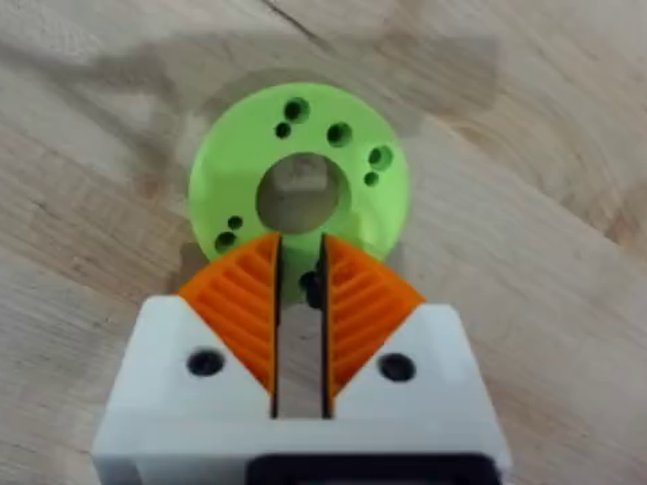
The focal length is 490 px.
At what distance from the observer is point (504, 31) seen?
21.9cm

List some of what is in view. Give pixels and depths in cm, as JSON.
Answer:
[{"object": "lime-green disc", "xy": [294, 190], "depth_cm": 21.6}]

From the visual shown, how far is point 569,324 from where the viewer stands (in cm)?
26.9

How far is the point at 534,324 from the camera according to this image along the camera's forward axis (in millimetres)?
264

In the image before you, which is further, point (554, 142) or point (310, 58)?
point (554, 142)

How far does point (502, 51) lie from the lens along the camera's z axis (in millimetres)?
221

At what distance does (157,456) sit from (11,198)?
13.9cm

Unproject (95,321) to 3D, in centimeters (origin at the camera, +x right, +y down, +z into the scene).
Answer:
(-10.0, 3.4, 21.0)

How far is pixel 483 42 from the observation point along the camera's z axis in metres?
0.218

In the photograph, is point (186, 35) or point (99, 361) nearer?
point (186, 35)

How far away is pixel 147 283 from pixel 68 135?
0.069 metres

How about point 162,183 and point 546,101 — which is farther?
point 546,101

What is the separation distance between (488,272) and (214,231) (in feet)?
0.456

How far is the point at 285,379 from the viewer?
0.783ft

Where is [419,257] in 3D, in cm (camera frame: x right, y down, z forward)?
(4.6, 0.7, 23.9)

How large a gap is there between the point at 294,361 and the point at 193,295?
0.088 metres

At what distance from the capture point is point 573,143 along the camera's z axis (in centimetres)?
24.1

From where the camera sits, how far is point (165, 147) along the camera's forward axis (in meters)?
0.198
